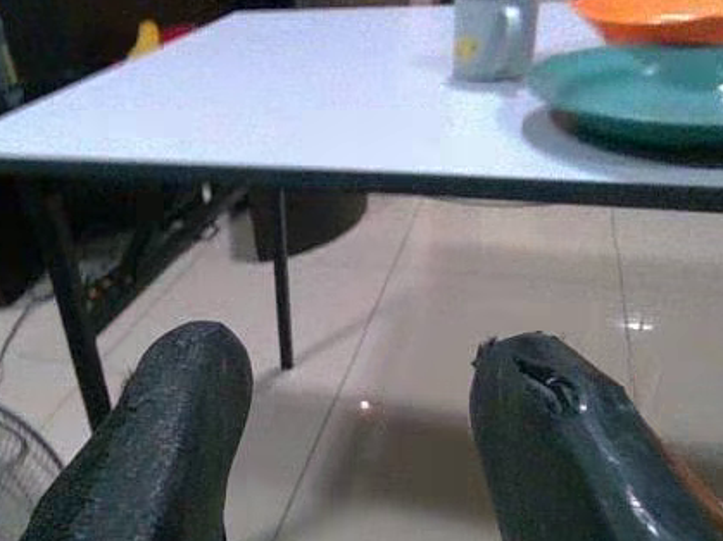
nearest to cam (the spot at pixel (521, 28)|the spot at pixel (128, 410)) ... the spot at pixel (128, 410)
the spot at pixel (123, 433) to the spot at pixel (433, 173) straight line ... 0.44 metres
the spot at pixel (482, 436) camera distance ... 0.09 metres
range to the spot at pixel (635, 441) ... 0.07 metres
farther of the spot at pixel (123, 433) and the spot at pixel (623, 80) ... the spot at pixel (623, 80)
the spot at pixel (433, 173) depth ... 0.50 metres
range the spot at pixel (128, 410) to the spot at pixel (623, 80) ... 0.62 metres
the spot at pixel (635, 441) distance from the spot at pixel (482, 436) ... 0.03 metres
